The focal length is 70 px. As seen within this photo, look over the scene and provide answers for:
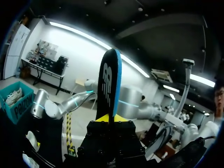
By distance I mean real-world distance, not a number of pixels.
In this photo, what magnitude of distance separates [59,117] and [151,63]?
4.46m

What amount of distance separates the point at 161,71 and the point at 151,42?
1.36 meters

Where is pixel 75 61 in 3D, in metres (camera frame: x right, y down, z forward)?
(-1.461, -0.977, 2.546)

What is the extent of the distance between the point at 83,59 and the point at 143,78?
3.56 m

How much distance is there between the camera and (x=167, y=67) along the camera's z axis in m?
2.83

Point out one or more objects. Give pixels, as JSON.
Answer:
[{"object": "insole", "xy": [109, 80]}]

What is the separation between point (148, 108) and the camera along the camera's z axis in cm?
41.7

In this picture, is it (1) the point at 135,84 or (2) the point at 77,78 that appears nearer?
(2) the point at 77,78

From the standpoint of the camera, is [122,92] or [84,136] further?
[84,136]

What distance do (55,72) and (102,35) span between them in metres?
2.30

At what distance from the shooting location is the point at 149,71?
3.89 meters

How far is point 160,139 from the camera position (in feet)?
1.25

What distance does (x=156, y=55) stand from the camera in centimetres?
275.4

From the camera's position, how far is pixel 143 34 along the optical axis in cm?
201.4

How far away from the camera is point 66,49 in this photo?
2.24 m

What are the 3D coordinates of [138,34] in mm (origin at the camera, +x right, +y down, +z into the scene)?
(994, -1941, 2123)

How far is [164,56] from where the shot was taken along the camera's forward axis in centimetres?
246.4
